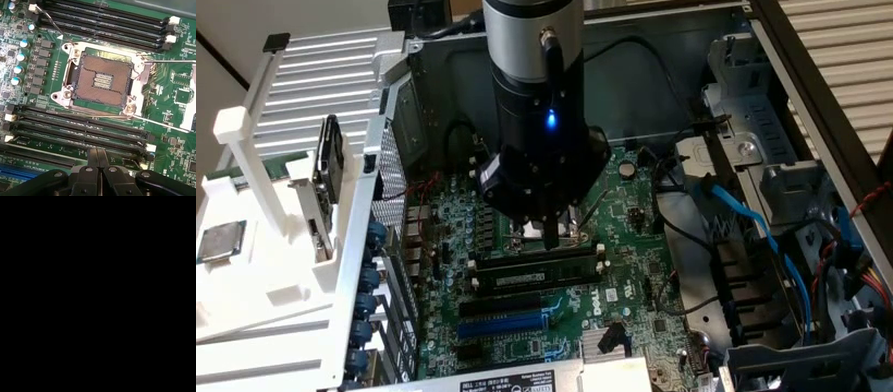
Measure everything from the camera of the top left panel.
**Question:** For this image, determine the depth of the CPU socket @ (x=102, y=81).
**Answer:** About 21.0 centimetres.

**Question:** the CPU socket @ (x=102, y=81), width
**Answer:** Around 5.8 centimetres, I'd say.

